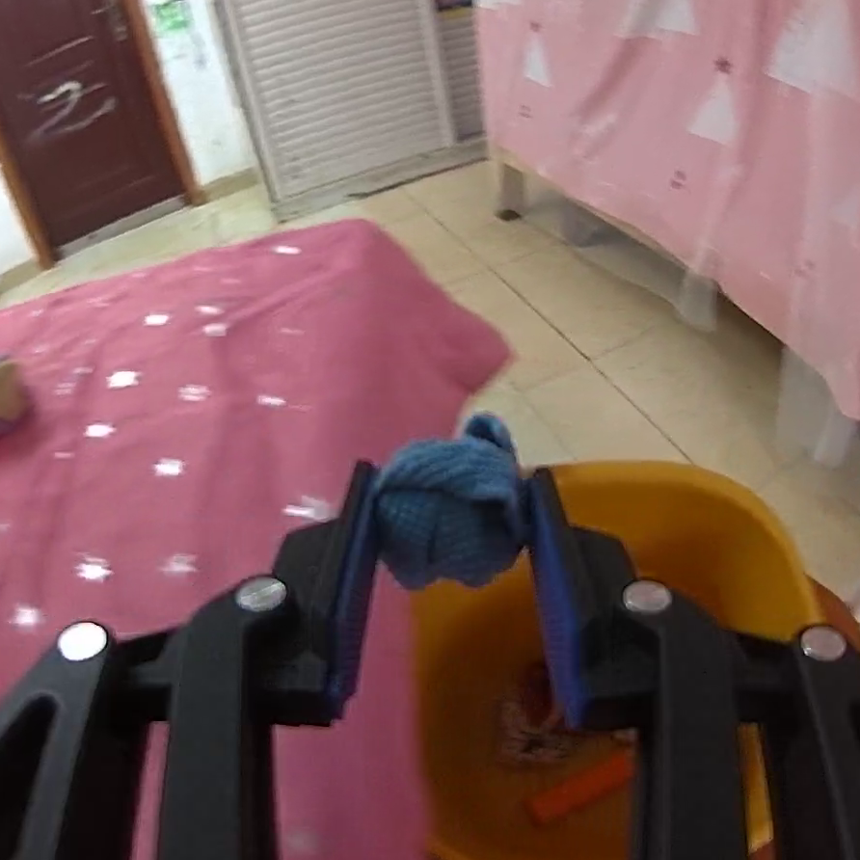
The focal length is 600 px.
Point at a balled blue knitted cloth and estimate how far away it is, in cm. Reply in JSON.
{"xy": [448, 515], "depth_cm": 10.5}
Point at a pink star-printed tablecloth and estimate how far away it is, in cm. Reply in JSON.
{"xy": [210, 414], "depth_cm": 23.9}
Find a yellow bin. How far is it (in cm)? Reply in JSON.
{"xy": [644, 510], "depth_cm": 32.1}
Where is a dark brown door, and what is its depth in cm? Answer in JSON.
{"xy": [46, 76], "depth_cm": 201.8}
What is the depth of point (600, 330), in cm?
144.0
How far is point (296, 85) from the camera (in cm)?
197.2
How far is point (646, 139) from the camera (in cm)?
119.9
